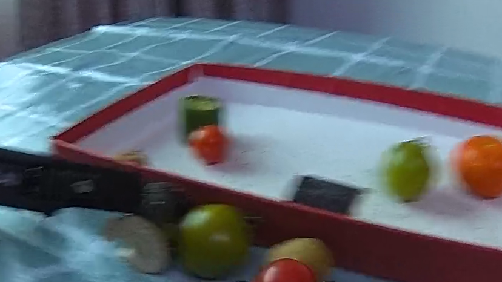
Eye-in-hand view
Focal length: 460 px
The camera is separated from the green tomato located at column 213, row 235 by 198 millimeters.
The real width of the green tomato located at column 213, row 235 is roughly 33 millimeters.
